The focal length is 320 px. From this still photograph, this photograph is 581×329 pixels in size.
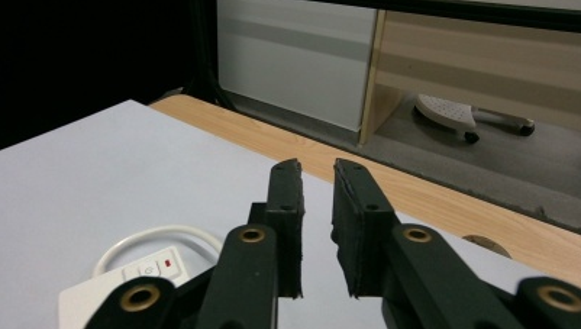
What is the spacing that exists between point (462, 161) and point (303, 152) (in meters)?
1.275

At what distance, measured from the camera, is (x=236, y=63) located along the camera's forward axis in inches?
64.68

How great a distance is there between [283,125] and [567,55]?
113.4 cm

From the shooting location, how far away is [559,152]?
1.519 meters

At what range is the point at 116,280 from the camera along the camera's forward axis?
0.751 feet

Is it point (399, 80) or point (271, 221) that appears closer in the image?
point (271, 221)

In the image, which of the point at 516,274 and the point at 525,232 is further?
the point at 525,232

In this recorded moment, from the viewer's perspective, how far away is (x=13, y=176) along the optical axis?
0.364 meters

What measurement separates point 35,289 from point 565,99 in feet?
4.824

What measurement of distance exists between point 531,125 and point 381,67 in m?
0.928

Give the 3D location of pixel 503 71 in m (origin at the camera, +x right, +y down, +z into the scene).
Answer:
(0.778, -0.339, 1.146)

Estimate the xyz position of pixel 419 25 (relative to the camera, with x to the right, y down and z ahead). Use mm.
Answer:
(490, -530, 1195)

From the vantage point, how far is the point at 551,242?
1.052ft

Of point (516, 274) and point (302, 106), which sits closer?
point (516, 274)

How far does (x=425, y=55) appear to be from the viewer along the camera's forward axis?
4.075 feet

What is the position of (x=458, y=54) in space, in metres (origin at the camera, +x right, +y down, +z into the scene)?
(0.635, -0.417, 1.187)

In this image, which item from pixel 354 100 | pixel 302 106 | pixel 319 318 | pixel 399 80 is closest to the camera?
pixel 319 318

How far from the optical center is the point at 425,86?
1303 mm

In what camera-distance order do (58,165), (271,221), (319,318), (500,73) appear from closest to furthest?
(271,221)
(319,318)
(58,165)
(500,73)

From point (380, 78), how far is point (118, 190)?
4.076 feet

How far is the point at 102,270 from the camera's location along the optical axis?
25.4cm

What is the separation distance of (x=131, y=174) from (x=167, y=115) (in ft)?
0.617

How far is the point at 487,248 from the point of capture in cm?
31.3
